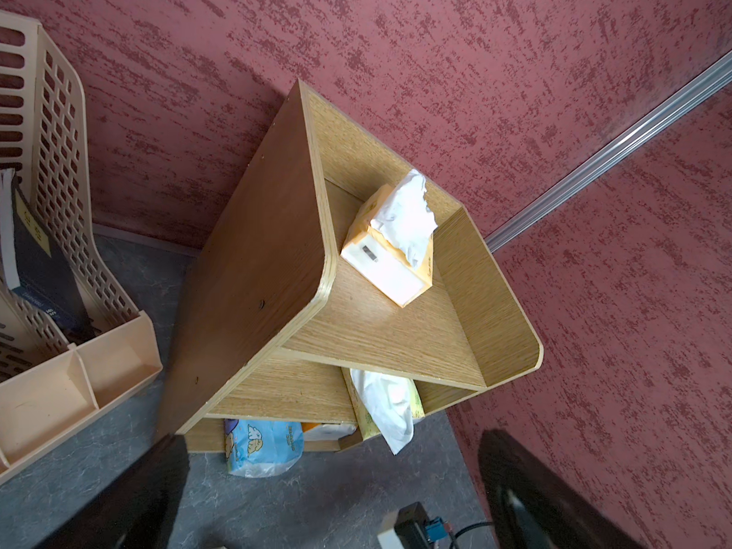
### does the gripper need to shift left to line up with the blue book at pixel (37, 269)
yes

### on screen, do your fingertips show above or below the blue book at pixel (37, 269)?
below

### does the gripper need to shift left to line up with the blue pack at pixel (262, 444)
yes

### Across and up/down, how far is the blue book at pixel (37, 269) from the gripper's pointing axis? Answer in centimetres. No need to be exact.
32 to the left, then 6 down

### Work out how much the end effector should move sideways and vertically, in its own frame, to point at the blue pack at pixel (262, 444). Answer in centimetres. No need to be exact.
10 to the left, then 32 down

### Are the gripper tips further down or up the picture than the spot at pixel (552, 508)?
up

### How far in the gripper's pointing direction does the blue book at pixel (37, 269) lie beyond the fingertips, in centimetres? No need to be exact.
23

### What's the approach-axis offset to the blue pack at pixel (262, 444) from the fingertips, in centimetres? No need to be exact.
23

